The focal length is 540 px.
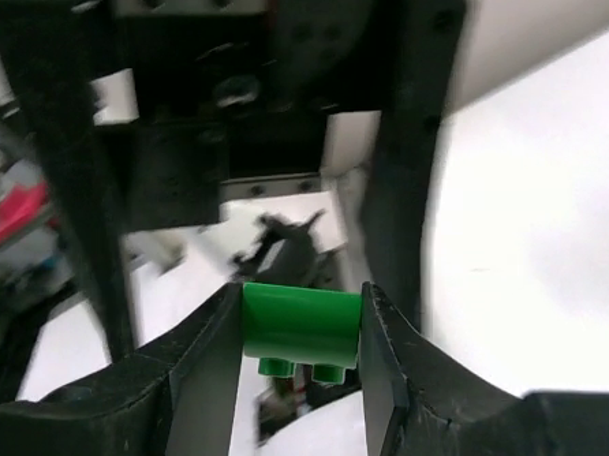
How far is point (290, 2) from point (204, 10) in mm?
26

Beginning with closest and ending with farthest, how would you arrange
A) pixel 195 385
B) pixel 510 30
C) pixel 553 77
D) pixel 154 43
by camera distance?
pixel 195 385, pixel 154 43, pixel 553 77, pixel 510 30

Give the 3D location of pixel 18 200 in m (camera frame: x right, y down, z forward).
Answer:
(-0.733, -0.072, 1.390)

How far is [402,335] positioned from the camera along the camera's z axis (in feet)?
0.341

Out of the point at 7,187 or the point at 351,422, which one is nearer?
the point at 351,422

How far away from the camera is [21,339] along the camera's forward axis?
2.586m

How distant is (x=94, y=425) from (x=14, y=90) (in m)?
0.119

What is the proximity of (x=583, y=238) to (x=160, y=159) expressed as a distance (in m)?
0.438

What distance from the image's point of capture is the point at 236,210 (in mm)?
508

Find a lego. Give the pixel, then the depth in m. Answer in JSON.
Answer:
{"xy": [302, 321], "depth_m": 0.142}

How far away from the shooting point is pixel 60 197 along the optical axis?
0.153 m

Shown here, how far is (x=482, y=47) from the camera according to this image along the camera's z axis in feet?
2.353

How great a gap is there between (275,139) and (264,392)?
446 mm

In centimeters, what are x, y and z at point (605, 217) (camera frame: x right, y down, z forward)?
(28.5, -1.0, 49.4)

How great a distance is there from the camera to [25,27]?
13.6 centimetres

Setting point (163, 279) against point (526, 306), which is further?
point (163, 279)

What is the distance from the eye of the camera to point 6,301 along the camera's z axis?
2.666m

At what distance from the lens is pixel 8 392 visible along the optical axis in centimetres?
238.0
